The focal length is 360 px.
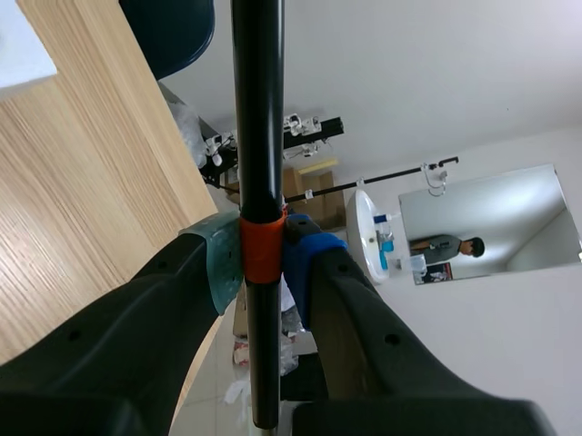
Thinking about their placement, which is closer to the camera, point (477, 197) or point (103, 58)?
point (103, 58)

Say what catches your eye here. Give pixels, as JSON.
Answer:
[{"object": "black rod", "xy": [257, 109]}]

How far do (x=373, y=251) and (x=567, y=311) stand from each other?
3.494 ft

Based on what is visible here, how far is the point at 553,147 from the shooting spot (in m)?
2.055

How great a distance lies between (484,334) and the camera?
2.005m

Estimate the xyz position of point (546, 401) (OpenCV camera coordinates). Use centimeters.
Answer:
(128.9, 95.5, 180.7)

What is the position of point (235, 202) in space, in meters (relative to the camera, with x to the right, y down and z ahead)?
(-0.364, -0.082, 2.110)

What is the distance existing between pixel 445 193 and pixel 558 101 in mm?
762

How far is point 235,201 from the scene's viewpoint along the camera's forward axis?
2.099 meters

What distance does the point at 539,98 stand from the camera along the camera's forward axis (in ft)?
5.815

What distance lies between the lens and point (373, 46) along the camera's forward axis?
4.733 feet

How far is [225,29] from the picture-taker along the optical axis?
1332 mm

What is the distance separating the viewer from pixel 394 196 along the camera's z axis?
242.0 cm

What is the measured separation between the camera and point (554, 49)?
1478mm

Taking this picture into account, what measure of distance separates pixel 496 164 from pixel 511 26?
0.994 m

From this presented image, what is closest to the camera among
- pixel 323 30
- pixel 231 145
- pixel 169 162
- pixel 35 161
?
pixel 35 161

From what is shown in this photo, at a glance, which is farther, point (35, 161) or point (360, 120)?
point (360, 120)

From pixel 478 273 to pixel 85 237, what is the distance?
223.5 cm
